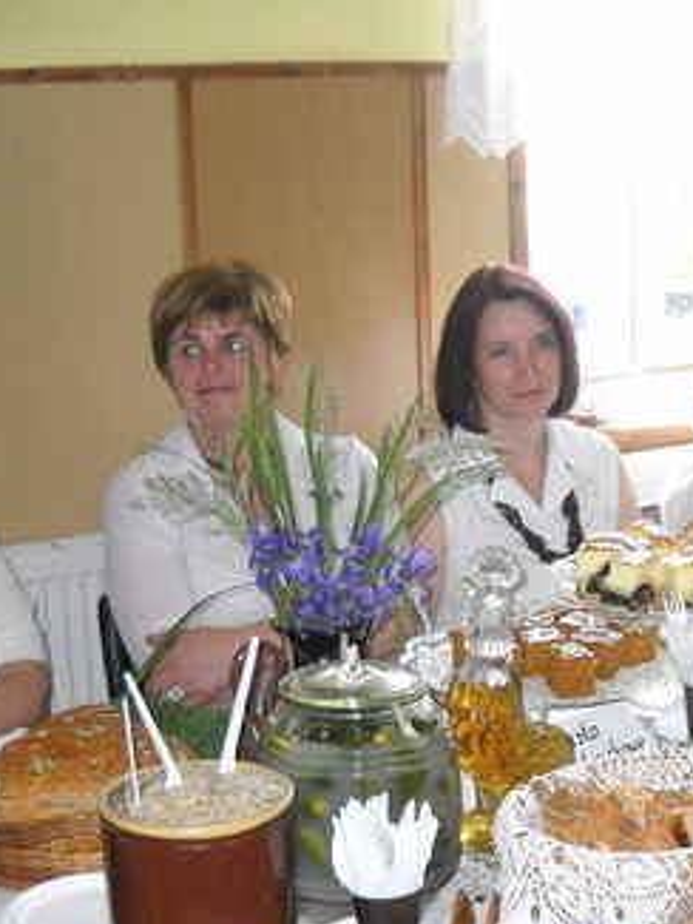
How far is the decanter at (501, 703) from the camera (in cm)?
217.9
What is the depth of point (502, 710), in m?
2.107
